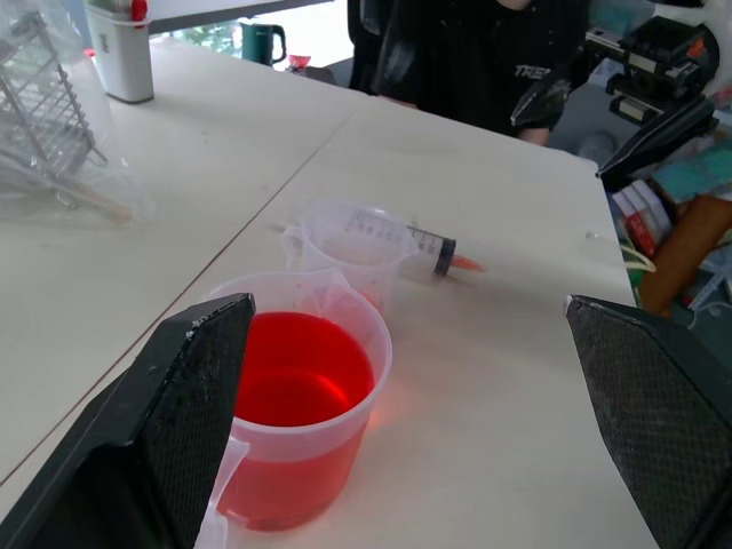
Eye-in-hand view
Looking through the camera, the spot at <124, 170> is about 17 inches away.
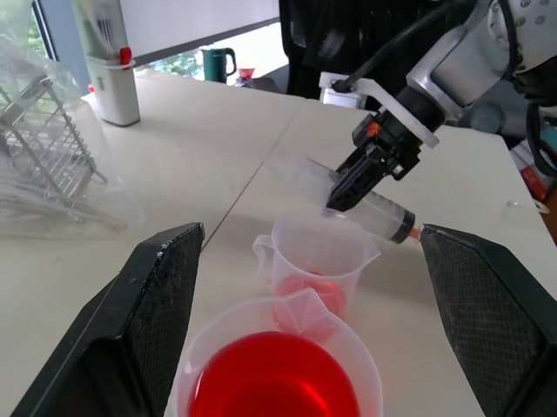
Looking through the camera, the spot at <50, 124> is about 12 inches away.
